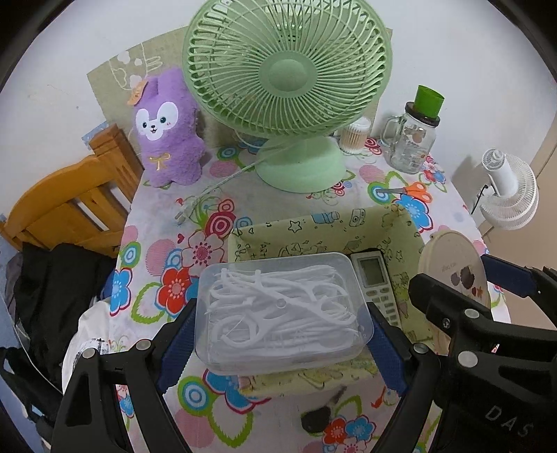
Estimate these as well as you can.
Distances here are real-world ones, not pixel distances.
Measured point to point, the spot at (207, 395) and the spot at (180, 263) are 7.6 inches apart.
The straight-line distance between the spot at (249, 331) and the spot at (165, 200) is 14.0 inches.
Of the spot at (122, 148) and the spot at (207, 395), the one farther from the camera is the spot at (122, 148).
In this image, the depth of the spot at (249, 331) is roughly 3.8 inches.
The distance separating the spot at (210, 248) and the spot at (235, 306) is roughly 8.7 inches.
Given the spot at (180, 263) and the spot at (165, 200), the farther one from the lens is the spot at (165, 200).
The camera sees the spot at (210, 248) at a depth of 12.1 inches.
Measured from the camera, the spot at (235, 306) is 4.1 inches away.
